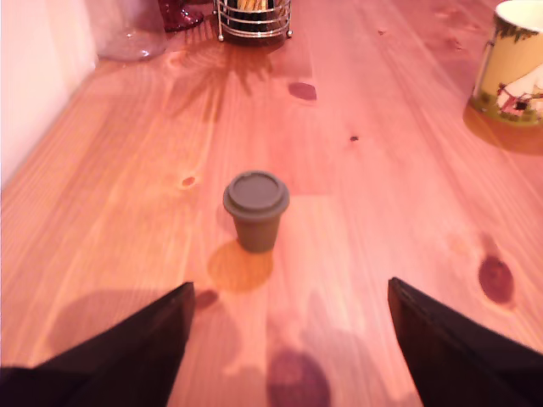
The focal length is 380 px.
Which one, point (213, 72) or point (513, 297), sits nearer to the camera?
point (513, 297)

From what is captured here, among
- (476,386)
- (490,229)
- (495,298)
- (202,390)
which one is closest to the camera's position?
(476,386)

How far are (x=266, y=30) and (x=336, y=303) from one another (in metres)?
0.345

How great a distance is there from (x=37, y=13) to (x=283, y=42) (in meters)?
0.257

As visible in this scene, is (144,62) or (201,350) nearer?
(201,350)

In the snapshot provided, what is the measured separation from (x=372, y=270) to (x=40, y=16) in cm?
33.9

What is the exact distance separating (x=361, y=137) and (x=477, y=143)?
0.302 feet

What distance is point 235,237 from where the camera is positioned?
0.237 m

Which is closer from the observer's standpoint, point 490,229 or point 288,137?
point 490,229

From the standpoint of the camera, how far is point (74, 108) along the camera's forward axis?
34.9 cm

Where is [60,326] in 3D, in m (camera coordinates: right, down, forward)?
(-0.107, 0.060, 0.194)

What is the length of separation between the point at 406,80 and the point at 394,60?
50mm

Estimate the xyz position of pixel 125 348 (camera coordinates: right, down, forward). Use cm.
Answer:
(-3.3, 3.2, 8.6)

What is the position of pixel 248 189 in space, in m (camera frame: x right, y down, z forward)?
(-0.014, -0.009, 0.206)

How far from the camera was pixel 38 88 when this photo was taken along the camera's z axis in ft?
1.067

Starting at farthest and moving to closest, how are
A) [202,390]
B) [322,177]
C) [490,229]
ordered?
[322,177] → [490,229] → [202,390]

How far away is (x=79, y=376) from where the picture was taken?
0.070 metres

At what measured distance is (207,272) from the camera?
0.218m

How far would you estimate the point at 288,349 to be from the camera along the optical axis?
0.607ft

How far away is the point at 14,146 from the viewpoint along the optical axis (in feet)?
0.963

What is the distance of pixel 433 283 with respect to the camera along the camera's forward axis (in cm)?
21.3

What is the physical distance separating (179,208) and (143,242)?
34 millimetres

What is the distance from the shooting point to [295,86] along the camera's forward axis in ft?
1.255
